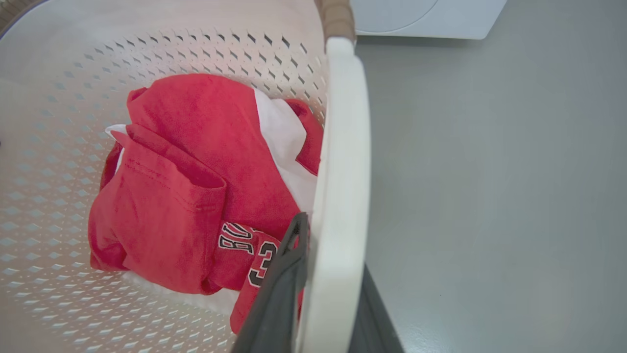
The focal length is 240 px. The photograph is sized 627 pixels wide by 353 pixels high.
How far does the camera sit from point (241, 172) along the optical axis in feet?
0.551

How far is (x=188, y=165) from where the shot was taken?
16.9 centimetres

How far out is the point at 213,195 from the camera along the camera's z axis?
0.526 ft

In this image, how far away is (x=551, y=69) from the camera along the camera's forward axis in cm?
20.4

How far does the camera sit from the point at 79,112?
8.28 inches

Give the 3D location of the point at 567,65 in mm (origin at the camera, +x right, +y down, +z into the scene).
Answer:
(225, -116, 200)

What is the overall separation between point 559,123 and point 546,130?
0.012 m

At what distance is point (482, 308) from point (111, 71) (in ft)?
1.224

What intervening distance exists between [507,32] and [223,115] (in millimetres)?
265

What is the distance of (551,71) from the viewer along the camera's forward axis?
20.4 centimetres

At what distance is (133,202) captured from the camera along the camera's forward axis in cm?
17.2

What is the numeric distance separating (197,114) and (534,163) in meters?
0.271

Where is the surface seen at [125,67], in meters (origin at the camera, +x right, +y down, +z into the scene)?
(-0.165, -0.113, 0.205)

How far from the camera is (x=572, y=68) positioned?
19.8cm
